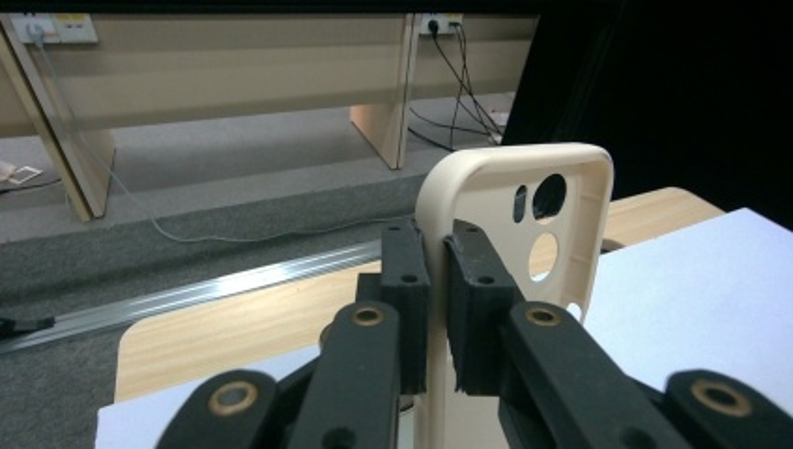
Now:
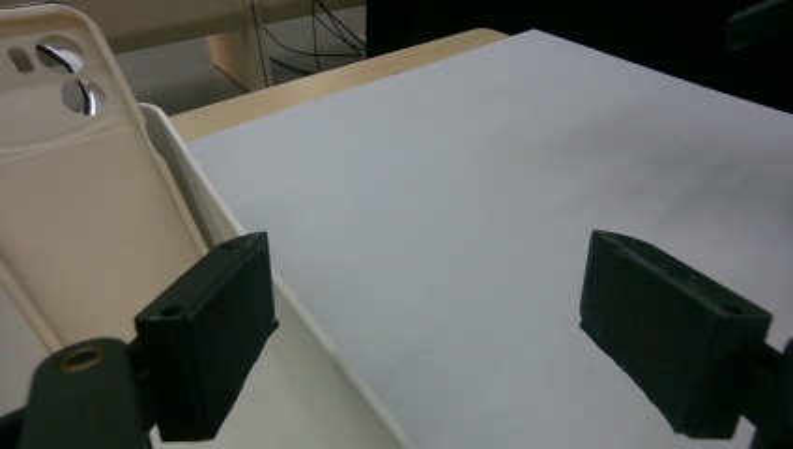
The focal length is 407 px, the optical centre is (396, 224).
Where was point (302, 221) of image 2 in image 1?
out of view
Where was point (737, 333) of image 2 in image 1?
on the gripper
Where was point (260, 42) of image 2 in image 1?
[404, 114]
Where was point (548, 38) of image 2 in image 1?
[768, 224]
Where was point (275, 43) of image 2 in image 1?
[413, 114]
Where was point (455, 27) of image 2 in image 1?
[603, 135]
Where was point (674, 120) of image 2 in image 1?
out of view
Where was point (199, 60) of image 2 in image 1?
[339, 115]
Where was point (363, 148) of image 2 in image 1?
hidden
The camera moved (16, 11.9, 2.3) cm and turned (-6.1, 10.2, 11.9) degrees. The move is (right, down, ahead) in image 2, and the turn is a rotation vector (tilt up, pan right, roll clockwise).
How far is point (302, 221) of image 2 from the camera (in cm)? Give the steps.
In image 1: out of view, so can't triangulate
Estimated depth ≈ 29.8 cm
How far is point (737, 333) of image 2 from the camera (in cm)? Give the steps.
In image 1: it moves with the camera, so can't triangulate
Estimated depth ≈ 6.4 cm
